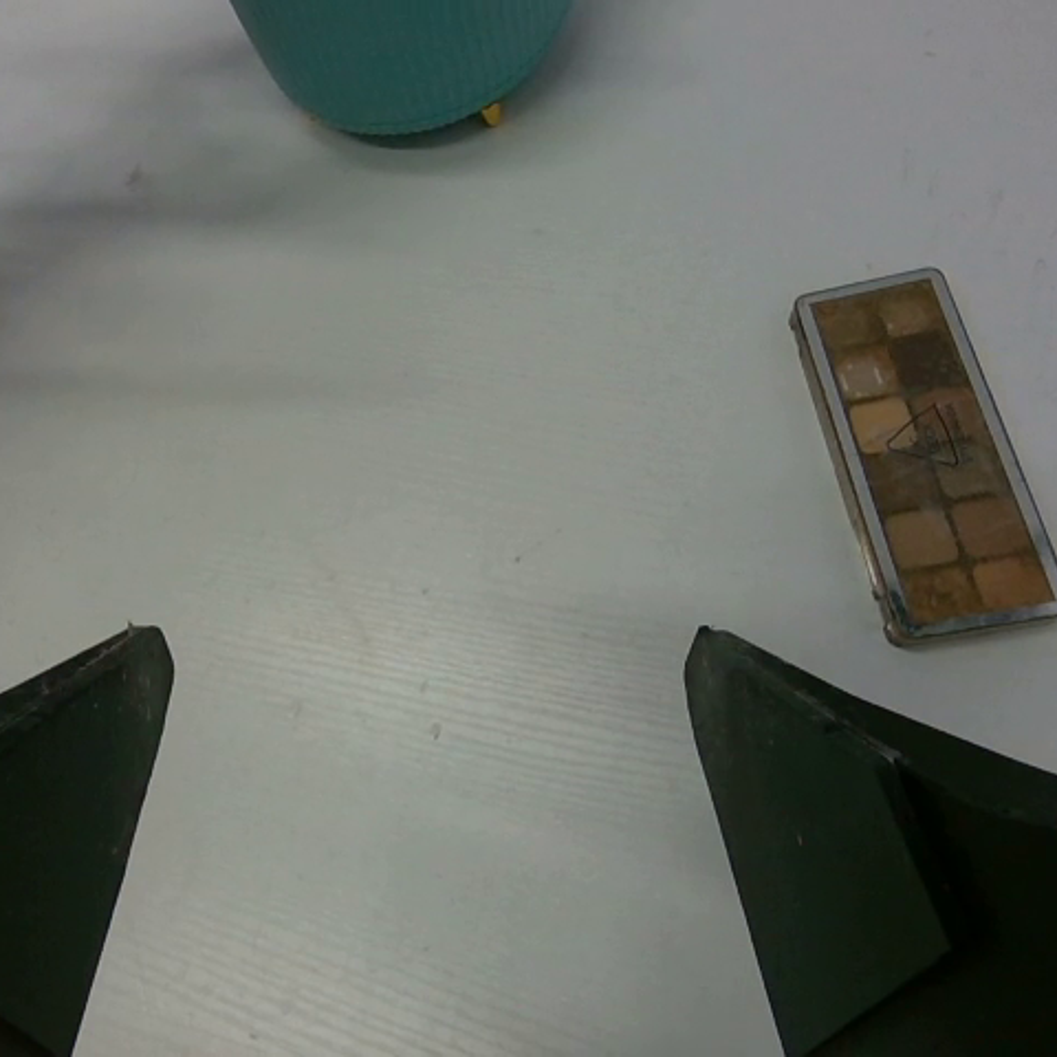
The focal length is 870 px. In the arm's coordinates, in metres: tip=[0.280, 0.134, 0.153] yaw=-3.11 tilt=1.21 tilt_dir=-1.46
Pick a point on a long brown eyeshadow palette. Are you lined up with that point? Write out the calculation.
Long brown eyeshadow palette: pixel (945, 518)
Spot straight below the gripper: (531, 742)
Gap right in the picture ≈ 0.139 m
Gap up in the picture ≈ 0.066 m
Picture right, in the arm's axes = (cos(yaw), sin(yaw)) = (cos(-3.11), sin(-3.11)) = (-1.000, -0.032)
Picture up, in the arm's axes = (-sin(yaw), cos(yaw)) = (0.032, -1.000)
Move = gap right * picture right + gap up * picture up = 0.139 * (-1.000, -0.032) + 0.066 * (0.032, -1.000) = (-0.137, -0.070) m
Goal = tip + move = (0.280, 0.134) + (-0.137, -0.070) = (0.143, 0.064) m
Length of the move = sqrt((-0.137)^2 + (-0.070)^2) = 0.154 m
Lined up (within 0.02 m)? 0.154 >= 0.02, so no
